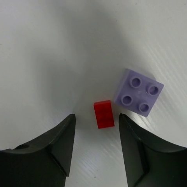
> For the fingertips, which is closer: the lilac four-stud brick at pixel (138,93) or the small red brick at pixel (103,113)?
the small red brick
